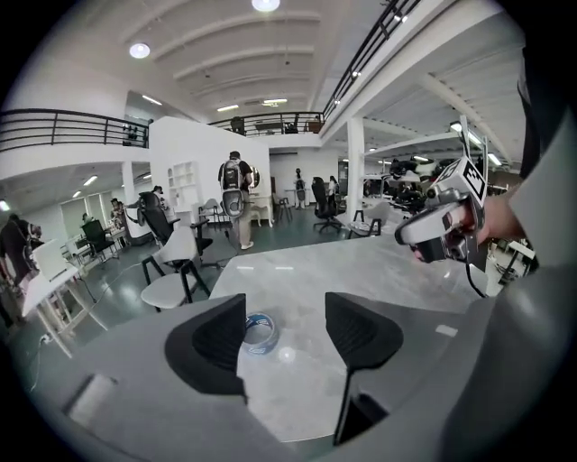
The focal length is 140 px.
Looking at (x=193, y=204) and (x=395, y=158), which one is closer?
(x=395, y=158)

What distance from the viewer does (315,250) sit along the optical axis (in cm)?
67.7

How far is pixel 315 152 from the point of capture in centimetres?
549.1

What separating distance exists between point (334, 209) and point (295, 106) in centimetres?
785.1

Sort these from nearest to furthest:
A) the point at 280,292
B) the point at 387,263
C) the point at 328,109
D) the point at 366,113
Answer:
the point at 280,292
the point at 387,263
the point at 366,113
the point at 328,109

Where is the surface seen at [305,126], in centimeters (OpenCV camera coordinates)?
(64.6, -394.3, 464.3)

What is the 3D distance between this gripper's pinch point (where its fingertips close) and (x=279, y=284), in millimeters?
385

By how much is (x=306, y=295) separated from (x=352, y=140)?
3034mm

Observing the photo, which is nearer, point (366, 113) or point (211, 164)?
point (366, 113)

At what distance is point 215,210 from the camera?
3.549 m

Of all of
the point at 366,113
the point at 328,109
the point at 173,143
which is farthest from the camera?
the point at 328,109

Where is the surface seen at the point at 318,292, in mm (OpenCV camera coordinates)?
(97, 214, 411)

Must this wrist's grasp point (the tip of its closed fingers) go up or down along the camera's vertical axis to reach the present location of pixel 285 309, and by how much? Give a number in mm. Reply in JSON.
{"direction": "down", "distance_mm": 186}

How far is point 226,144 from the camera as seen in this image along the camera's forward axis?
315.8 cm

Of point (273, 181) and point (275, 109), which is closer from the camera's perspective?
point (273, 181)

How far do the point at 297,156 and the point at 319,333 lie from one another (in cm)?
617.2

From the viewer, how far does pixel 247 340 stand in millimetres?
257

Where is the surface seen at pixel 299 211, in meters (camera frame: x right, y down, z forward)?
(0.407, -0.567, 4.987)

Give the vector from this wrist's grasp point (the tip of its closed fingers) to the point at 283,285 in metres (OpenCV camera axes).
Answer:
(-0.026, 0.152, 0.345)

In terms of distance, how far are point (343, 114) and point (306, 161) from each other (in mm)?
3148

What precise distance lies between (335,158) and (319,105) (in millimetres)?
3360

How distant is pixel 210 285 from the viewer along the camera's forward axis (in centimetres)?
144.6

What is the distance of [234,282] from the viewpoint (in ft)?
1.561

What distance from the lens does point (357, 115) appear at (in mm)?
2086

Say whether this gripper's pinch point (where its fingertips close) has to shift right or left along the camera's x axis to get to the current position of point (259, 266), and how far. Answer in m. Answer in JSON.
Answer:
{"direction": "left", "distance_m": 0.136}

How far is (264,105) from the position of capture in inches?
243.38

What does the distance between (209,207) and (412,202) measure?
439.9cm
